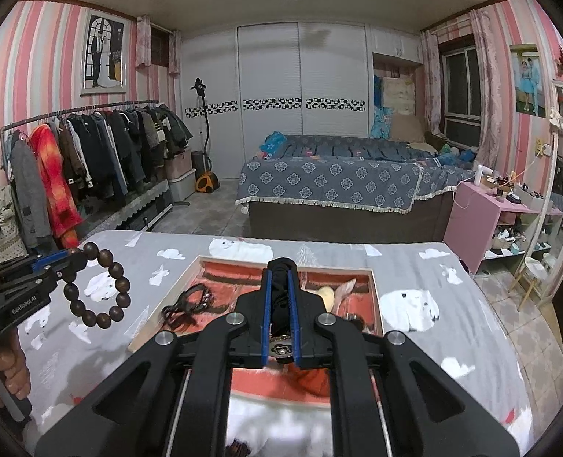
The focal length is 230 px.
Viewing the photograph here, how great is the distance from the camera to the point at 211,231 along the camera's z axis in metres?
2.113

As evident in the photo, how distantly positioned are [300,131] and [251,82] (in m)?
1.069

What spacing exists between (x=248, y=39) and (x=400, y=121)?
2641 millimetres

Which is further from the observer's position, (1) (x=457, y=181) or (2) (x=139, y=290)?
(1) (x=457, y=181)

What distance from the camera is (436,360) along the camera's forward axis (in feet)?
0.717

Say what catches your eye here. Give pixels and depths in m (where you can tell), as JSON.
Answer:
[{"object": "bed", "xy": [332, 184], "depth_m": 1.455}, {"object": "box", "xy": [240, 276], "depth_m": 0.417}, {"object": "metal ornament", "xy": [281, 348]}, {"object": "bracelet", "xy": [99, 287]}]

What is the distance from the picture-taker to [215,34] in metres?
2.409

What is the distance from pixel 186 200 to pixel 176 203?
7.14 inches

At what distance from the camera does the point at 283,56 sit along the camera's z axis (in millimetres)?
2600

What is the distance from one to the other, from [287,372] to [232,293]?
0.578ft

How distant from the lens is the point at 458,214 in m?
1.358

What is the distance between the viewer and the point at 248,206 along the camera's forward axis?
5.141 ft

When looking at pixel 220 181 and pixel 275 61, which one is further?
pixel 220 181

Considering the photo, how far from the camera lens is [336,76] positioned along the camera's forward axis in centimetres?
268.5

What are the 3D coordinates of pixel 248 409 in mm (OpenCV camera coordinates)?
(-37, 211, 197)

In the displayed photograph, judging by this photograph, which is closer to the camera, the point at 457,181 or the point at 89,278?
the point at 89,278

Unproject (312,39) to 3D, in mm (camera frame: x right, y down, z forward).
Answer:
(473, -2733, 2418)

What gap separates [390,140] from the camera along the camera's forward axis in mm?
2874
